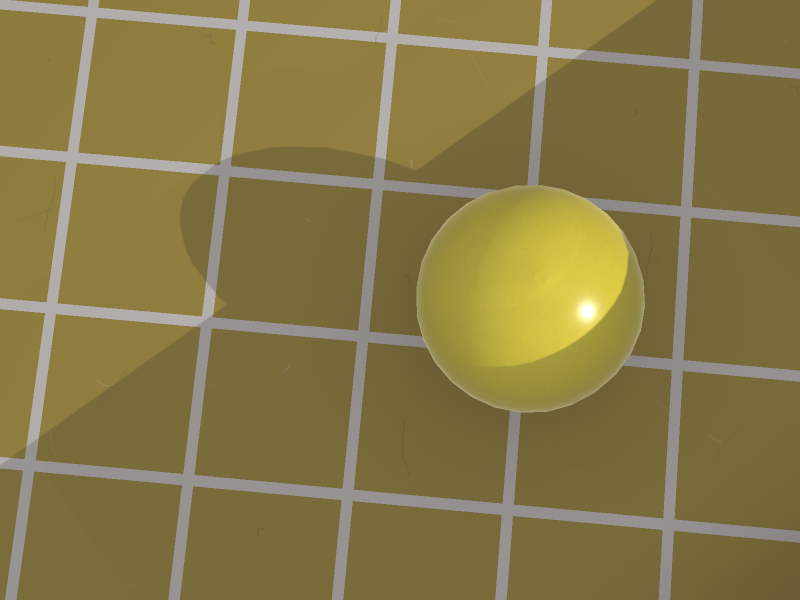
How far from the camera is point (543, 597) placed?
0.34 meters

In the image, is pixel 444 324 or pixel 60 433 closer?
pixel 444 324

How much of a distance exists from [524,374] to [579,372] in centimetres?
1.3

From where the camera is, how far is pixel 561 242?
0.30 metres

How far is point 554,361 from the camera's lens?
300mm

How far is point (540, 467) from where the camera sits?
346 millimetres

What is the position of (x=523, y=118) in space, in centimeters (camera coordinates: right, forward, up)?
(3.4, 36.2, 5.1)

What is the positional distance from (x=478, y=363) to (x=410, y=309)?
0.170ft

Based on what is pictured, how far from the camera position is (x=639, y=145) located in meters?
0.36

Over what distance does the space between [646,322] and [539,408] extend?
0.175ft

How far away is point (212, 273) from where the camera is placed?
0.35 metres

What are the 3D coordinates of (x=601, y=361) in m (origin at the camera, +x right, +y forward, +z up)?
(0.047, 0.306, -0.014)

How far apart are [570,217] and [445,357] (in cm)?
4.5

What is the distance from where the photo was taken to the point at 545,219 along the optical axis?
30.3 cm

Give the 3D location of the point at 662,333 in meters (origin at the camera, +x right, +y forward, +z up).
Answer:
(0.071, 0.352, -0.009)

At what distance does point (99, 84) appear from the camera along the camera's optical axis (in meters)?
0.36

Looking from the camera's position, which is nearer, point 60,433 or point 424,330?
point 424,330

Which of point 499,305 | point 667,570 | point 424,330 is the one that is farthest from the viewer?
point 667,570

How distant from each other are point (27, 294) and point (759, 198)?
0.20m

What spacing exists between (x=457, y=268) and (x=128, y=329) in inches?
3.96

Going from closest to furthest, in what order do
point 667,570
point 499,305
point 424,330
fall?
point 499,305, point 424,330, point 667,570

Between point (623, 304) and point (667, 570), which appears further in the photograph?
point (667, 570)

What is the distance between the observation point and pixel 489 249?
0.30 meters
